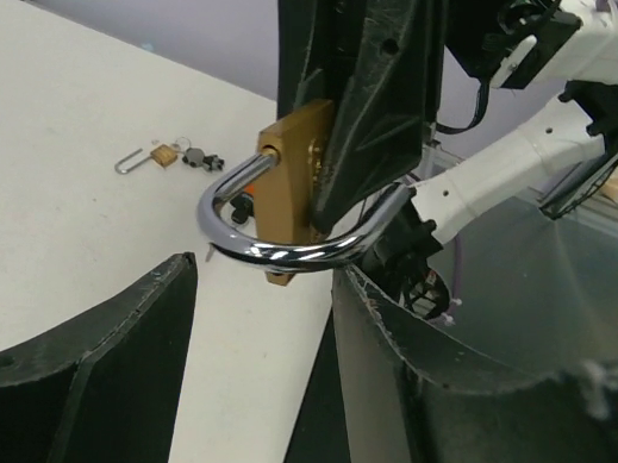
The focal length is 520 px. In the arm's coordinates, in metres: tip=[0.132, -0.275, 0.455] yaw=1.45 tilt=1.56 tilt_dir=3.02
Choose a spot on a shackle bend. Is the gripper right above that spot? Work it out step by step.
Shackle bend: pixel (289, 249)
Spot straight below the gripper: (261, 267)
Gap right in the image ≈ 0.005 m
Gap up in the image ≈ -0.001 m
Image right, in the arm's axes = (cos(yaw), sin(yaw)) = (cos(1.45), sin(1.45)) = (0.121, 0.993)
Image up, in the arm's axes = (-sin(yaw), cos(yaw)) = (-0.993, 0.121)
Move = gap right · image right + gap up · image up = 0.005 · (0.121, 0.993) + (-0.001) · (-0.993, 0.121) = (0.002, 0.005) m
New position = tip + move = (0.132, -0.275) + (0.002, 0.005) = (0.134, -0.270) m
Distance to move = √(0.002² + 0.005²) = 0.005 m
Lined up (within 0.02 m)? 0.005 < 0.02, so yes
